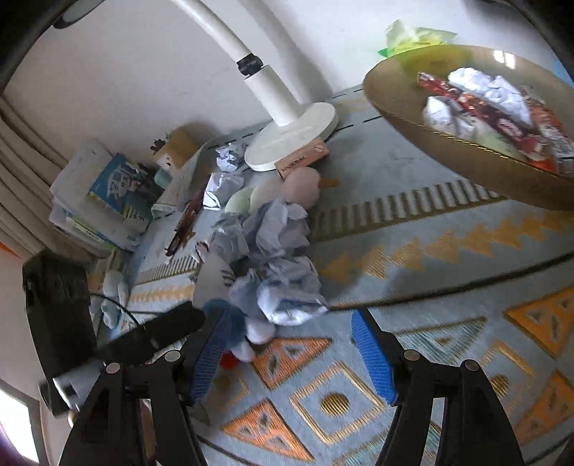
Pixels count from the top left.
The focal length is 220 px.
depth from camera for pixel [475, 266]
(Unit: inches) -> The camera sees pixel [475, 266] at a depth of 4.0 inches.
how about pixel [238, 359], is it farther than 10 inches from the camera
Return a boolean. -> False
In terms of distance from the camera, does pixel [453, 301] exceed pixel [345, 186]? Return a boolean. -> False
